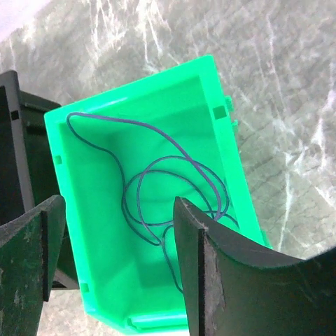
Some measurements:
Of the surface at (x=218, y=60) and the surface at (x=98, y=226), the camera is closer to the surface at (x=98, y=226).
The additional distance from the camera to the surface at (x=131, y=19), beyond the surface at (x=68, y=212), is 7.2 cm.
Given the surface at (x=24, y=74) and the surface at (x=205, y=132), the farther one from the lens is the surface at (x=24, y=74).
